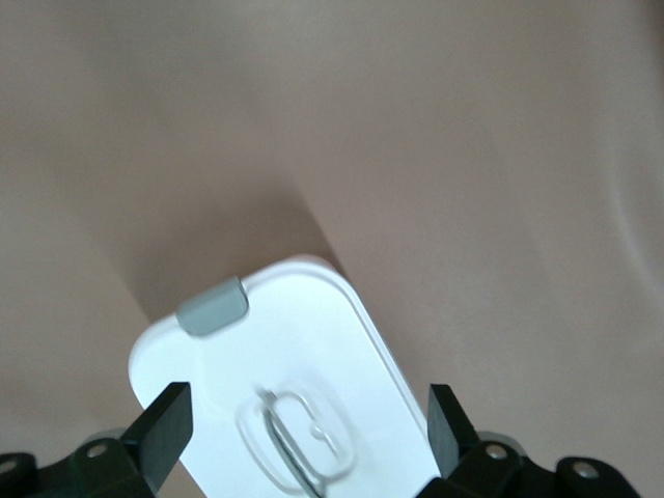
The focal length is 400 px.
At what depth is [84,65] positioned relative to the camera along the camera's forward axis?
1.485 ft

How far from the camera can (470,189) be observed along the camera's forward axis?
1.598ft

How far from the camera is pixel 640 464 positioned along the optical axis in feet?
1.91

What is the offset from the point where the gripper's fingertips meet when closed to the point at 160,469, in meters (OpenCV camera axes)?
(-0.045, 0.006, -0.038)

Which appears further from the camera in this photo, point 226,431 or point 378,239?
point 378,239

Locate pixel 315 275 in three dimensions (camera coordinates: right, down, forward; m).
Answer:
(-0.017, 0.019, 0.352)

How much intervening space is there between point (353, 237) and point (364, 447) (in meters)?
0.24

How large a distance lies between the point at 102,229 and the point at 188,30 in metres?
0.26

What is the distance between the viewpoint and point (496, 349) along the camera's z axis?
0.54 metres

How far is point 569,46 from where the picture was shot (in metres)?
0.45

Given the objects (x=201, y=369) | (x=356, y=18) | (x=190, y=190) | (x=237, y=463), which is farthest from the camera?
(x=190, y=190)

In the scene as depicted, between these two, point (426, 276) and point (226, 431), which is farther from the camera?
point (426, 276)

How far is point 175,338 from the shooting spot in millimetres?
365

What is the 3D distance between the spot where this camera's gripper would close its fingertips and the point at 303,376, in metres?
0.22

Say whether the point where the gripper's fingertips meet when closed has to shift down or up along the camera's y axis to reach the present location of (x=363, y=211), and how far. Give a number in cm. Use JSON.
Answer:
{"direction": "up", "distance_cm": 11.4}

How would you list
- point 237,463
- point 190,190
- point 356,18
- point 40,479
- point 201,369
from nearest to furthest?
point 40,479
point 201,369
point 237,463
point 356,18
point 190,190

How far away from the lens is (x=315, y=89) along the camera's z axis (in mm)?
460

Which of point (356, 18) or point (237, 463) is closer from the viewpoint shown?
point (237, 463)

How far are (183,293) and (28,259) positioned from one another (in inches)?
7.84

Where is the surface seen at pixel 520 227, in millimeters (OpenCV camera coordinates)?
(230, -32, 499)

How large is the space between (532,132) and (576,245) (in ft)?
0.51

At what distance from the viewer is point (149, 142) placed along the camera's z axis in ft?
1.55

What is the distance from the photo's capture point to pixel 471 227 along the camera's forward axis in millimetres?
498

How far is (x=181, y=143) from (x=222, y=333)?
0.24 meters

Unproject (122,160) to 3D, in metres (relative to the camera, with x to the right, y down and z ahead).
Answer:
(-0.254, -0.112, 0.478)

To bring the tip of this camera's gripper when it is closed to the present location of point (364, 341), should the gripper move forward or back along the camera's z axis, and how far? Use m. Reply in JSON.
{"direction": "forward", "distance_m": 0.203}

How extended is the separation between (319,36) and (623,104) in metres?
0.36
